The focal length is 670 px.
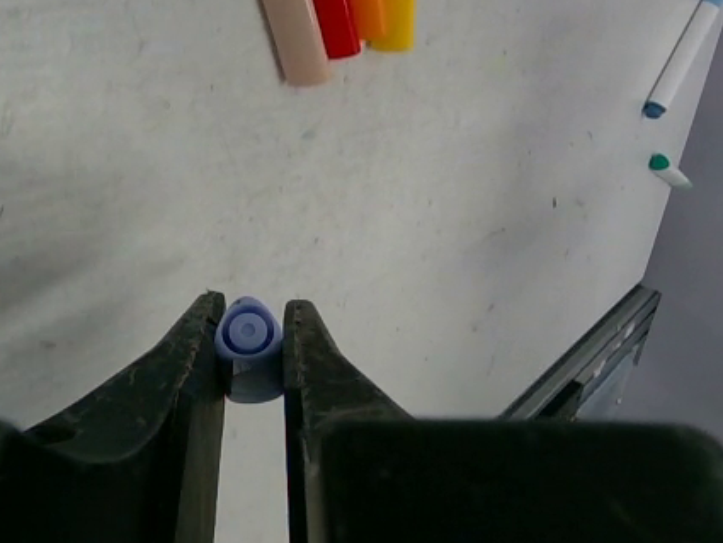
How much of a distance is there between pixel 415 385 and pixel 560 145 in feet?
0.498

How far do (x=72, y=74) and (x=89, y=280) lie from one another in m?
0.050

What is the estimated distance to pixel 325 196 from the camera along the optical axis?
21.9 centimetres

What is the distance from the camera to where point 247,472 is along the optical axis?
0.245 metres

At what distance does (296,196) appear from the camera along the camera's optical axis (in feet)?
0.681

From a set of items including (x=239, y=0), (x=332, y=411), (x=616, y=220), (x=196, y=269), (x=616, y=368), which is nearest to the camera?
(x=332, y=411)

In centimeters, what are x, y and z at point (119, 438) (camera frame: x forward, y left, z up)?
(7.2, 2.7, -1.8)

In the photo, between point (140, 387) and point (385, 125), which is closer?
point (140, 387)

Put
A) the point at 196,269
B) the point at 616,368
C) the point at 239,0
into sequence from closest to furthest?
the point at 239,0 < the point at 196,269 < the point at 616,368

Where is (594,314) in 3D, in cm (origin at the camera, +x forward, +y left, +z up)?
(56.8, -18.7, -3.4)

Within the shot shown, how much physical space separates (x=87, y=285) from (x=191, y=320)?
1.85 inches

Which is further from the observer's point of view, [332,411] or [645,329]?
[645,329]

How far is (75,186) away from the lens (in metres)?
0.143

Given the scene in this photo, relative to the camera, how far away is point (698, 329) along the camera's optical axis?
2.377 ft

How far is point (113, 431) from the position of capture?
0.074m

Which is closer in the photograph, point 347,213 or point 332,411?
point 332,411

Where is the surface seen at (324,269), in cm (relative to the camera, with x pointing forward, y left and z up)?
(23.4, 1.4, 0.1)

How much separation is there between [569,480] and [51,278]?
0.139m

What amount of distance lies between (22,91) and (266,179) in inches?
3.14

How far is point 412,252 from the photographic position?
28.2 centimetres

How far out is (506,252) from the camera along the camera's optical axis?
0.366 m

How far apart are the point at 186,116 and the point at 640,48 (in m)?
0.347

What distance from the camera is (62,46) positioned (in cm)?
12.8
